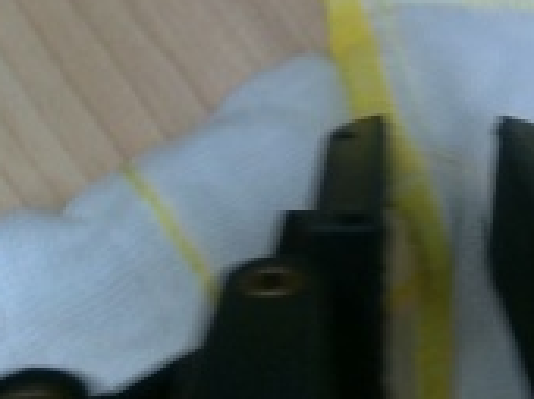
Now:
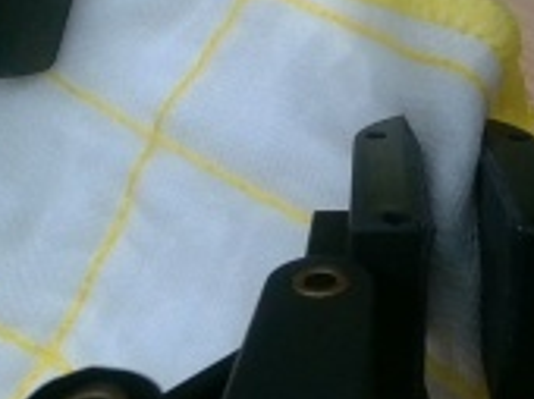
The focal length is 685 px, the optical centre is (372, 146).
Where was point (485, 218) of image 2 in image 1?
on the gripper
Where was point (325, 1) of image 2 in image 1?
moved
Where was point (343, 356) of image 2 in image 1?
on the gripper
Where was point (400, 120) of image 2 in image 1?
moved
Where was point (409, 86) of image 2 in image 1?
moved
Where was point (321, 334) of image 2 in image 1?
on the gripper
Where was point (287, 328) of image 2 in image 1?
on the gripper
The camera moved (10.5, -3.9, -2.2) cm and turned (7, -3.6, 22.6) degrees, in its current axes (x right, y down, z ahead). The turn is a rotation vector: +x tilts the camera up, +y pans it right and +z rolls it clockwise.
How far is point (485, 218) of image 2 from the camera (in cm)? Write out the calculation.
Same point in image 1: it moves with the camera, so can't triangulate
Estimated depth ≈ 8.6 cm
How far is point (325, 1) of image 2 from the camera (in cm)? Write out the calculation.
Same point in image 1: it moved, so can't triangulate
Estimated depth ≈ 11.1 cm
